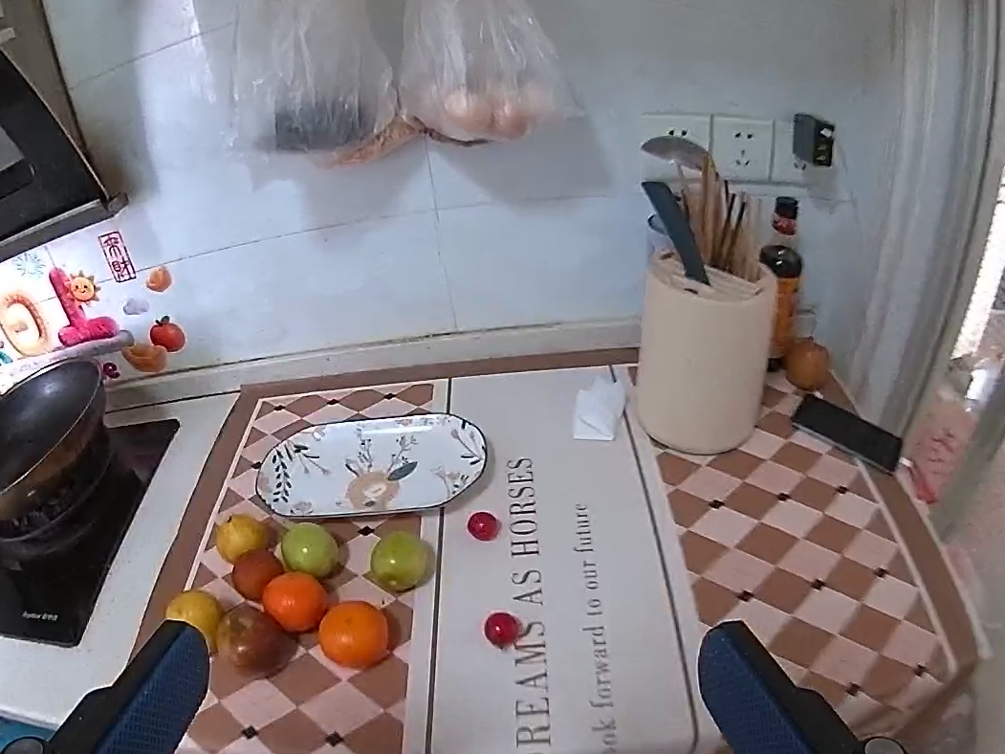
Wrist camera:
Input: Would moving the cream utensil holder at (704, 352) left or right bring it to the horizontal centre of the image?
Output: Left
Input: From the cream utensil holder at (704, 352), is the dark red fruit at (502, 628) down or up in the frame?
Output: Down
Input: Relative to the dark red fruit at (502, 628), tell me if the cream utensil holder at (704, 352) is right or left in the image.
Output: Right
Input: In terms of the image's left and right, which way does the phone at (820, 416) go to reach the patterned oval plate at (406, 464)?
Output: Left
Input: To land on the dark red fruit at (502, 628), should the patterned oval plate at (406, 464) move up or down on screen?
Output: Down
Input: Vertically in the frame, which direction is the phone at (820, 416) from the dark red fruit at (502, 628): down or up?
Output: Up
